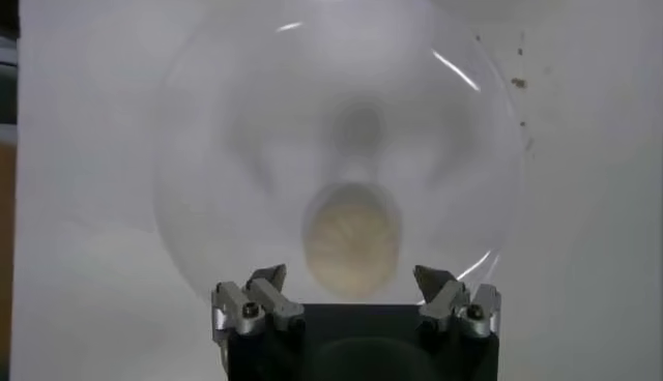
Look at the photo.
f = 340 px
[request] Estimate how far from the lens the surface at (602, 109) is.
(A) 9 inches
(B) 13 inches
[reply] B
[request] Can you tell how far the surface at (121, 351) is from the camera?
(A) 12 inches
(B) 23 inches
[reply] A
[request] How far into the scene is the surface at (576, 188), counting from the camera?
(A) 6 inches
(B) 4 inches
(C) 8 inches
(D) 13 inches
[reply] D
